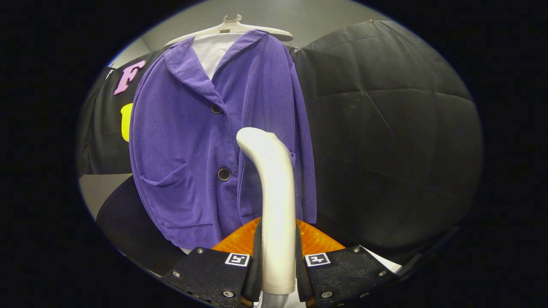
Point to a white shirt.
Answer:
(212, 51)

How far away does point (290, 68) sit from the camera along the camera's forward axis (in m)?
0.24

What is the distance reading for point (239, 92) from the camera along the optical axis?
0.21 metres

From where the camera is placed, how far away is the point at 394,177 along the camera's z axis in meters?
0.40

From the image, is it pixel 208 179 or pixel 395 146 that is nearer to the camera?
pixel 208 179

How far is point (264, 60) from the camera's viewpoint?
8.23 inches

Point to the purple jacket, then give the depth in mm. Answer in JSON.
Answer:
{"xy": [192, 149], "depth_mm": 214}

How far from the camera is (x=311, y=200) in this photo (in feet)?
1.07

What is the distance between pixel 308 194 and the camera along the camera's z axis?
1.057ft

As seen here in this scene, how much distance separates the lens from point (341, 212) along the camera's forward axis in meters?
0.64

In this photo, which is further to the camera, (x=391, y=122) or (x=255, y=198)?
(x=391, y=122)

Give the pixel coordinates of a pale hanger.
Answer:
(231, 28)

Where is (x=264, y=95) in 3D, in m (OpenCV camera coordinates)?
(-0.023, -0.132, 0.227)

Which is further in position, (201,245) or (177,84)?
(201,245)

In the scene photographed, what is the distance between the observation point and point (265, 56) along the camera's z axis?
8.14 inches

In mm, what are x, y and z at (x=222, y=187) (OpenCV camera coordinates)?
(-94, 54, 224)

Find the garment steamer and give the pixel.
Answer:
(274, 192)

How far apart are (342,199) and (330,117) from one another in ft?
1.61

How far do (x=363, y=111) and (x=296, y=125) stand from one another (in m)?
0.42

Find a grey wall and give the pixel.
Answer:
[299, 17]

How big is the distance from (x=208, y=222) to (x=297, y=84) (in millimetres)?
380

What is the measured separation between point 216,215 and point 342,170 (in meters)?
0.60
